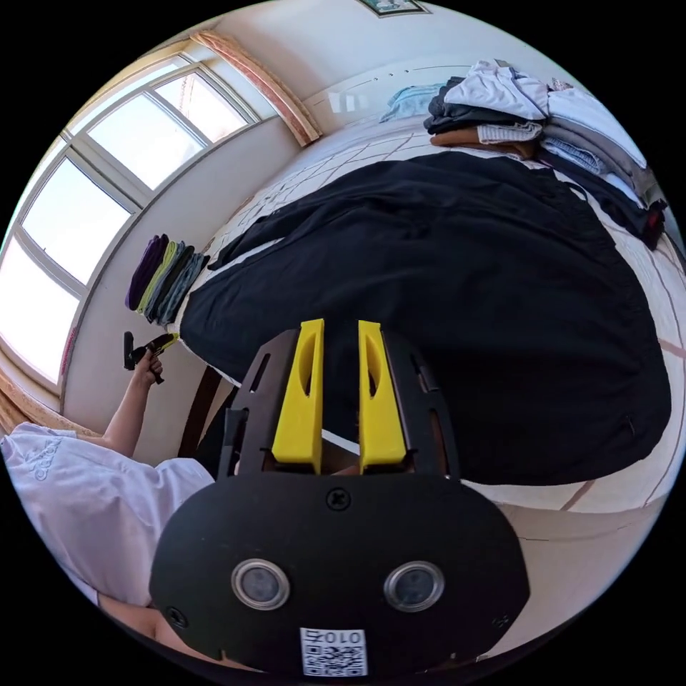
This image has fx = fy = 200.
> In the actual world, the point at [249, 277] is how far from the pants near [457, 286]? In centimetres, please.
Estimated: 35.9 cm.
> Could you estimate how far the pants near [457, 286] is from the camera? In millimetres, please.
The depth is 149 mm.
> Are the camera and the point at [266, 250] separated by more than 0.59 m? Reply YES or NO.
NO
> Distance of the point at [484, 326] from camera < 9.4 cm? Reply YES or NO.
NO
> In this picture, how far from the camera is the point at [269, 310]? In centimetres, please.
Close to 27.4 cm.
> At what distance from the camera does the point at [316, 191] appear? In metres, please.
0.409 m from the camera.
